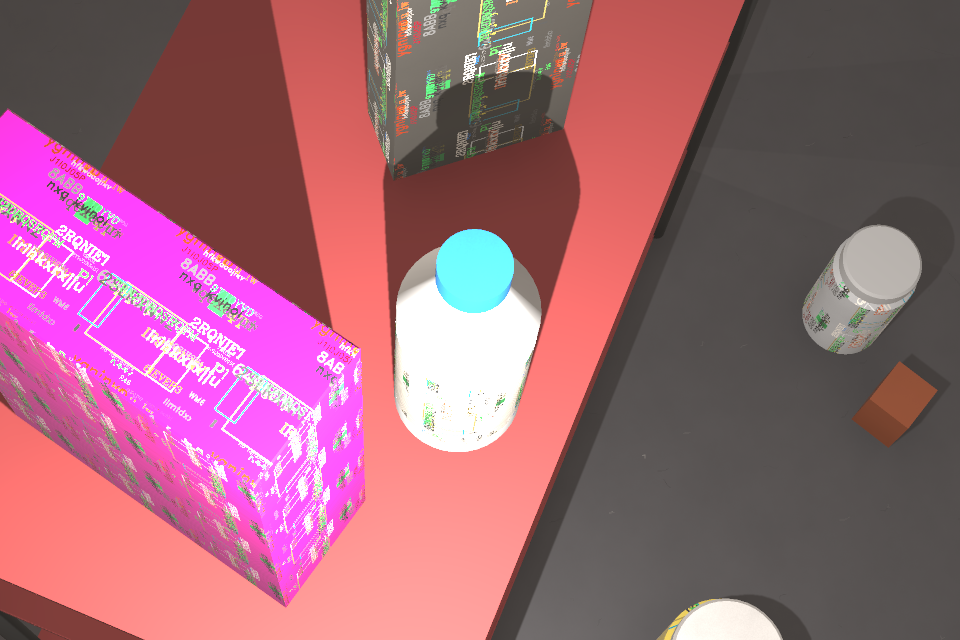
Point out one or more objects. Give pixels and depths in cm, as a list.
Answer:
- box (173, 368): 58.7 cm
- bottle (464, 341): 68.9 cm

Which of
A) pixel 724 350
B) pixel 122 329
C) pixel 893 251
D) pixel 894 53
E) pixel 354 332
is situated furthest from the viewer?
pixel 894 53

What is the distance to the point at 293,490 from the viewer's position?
636mm

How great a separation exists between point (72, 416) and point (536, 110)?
10.80 inches

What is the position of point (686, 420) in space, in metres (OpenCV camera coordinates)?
(0.156, 0.076, 1.315)

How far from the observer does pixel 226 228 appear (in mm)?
840

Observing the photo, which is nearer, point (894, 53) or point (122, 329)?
point (122, 329)

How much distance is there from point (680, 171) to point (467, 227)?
1.411 feet

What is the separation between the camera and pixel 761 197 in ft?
4.532

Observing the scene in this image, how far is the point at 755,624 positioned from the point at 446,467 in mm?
399

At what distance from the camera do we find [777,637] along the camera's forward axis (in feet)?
3.699

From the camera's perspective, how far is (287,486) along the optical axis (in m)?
0.622

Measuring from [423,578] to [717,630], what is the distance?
39.3cm

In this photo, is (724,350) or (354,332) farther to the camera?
(724,350)

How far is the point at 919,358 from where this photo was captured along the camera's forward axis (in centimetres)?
134.3

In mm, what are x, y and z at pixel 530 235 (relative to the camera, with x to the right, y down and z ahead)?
(25, -41, 848)

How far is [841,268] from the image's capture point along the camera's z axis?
4.065ft

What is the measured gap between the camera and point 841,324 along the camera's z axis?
128.3cm
